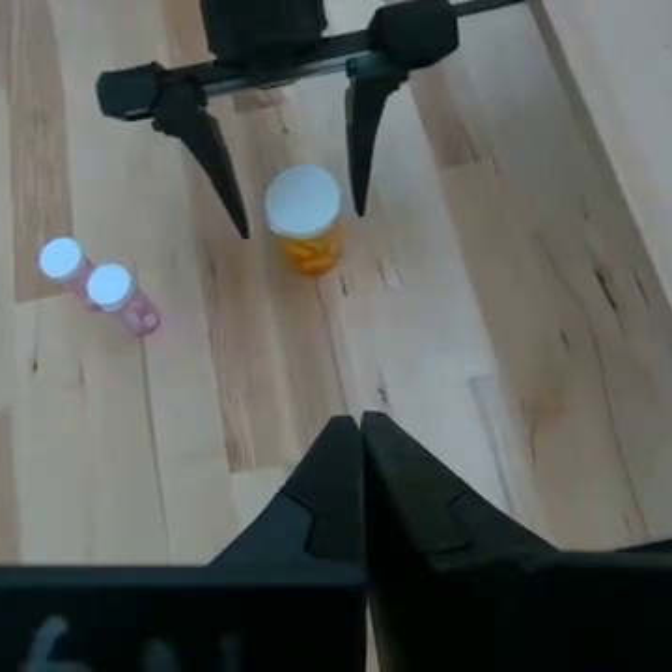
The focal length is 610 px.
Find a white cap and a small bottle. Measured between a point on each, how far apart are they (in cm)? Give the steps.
White cap: at (305, 189), depth ~ 35.2 cm
Small bottle: at (112, 292), depth ~ 35.2 cm
Gap across the image ~ 12.6 cm
Depth gap = 35.2 - 35.2 = 0.0 cm
Total distance = sqrt(gap across the image**2 + depth gap**2) = sqrt(12.6**2 + 0.0**2) = 12.6 cm
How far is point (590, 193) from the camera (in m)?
0.403
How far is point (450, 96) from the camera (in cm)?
43.9
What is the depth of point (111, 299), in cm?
35.1
